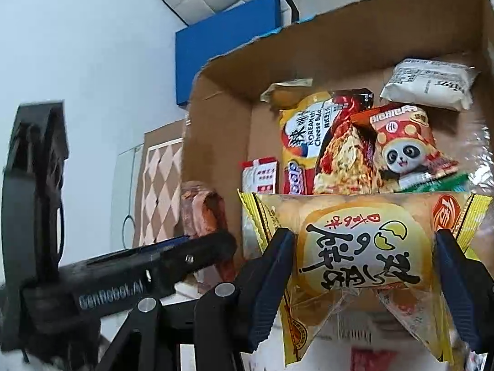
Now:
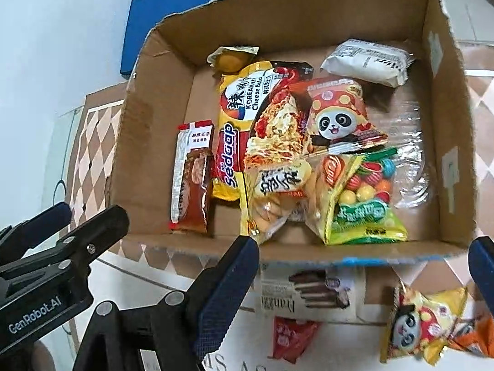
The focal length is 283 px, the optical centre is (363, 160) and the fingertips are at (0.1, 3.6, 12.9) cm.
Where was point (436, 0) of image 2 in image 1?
[491, 11]
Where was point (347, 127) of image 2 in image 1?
[416, 158]
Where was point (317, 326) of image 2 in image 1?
[392, 355]
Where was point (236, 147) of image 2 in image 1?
[303, 185]
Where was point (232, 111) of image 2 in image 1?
[294, 148]
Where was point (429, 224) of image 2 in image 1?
out of view
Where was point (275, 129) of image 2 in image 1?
[341, 164]
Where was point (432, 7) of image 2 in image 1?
[488, 18]
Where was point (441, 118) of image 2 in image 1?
out of view
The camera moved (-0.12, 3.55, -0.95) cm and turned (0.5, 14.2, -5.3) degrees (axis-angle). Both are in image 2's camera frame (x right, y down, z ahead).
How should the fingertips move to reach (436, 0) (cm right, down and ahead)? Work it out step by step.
Same point in image 1: (491, 11)
Lens distortion: too large to triangulate
Estimated depth ≈ 24.0 cm
Right of the camera ≈ 7.2 cm
Down from the camera ≈ -15.8 cm
Offset = (right, down, depth) − fingertips = (7.2, -15.8, 24.0) − (0.1, 3.6, 12.9) = (7.1, -19.4, 11.1) cm
Between the fingers? no
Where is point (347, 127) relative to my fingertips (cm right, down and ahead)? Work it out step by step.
Same point in image 1: (416, 158)
Lens distortion: small
Corrected for the turn = (416, 158) rotated by (-0.5, -14.2, 5.3) degrees = (345, 162)
Disparity in y = 162 − 127 = 35 px
Pixels from centre = 162 − 160 = 2 px
Depth = (focal length × move down − pixels from centre × move ahead) ÷ disparity = (283 × 3.55 − 2 × (-0.95)) ÷ 35 = (1004.65 − (-1.9)) ÷ 35 = 1006.55 ÷ 35 = 28.8 cm
Right of the camera = (x − centre x) × depth ÷ focal length = (347 − 363) × 28.8 ÷ 283 = -1.6 cm
Down from the camera = (y − centre y) × depth ÷ focal length = (127 − 160) × 28.8 ÷ 283 = -3.4 cm
Offset = (right, down, depth) − fingertips = (-1.6, -3.4, 28.8) − (0.1, 3.6, 12.9) = (-1.7, -7.0, 15.9) cm
Between the fingers? no
